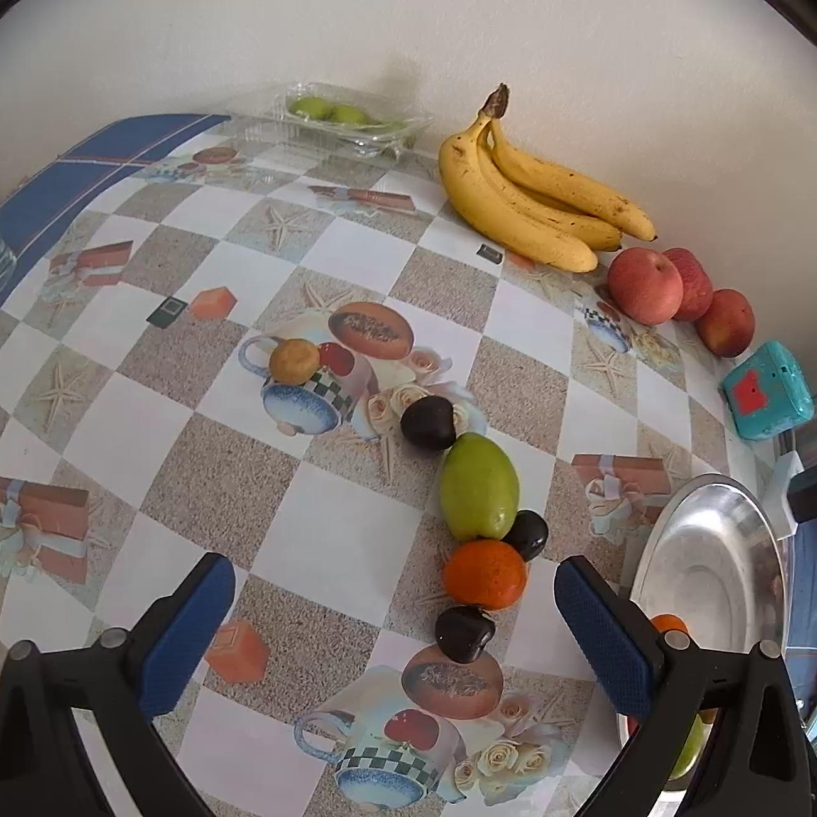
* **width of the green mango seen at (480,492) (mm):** 37
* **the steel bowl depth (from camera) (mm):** 214
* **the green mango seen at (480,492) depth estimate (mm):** 168
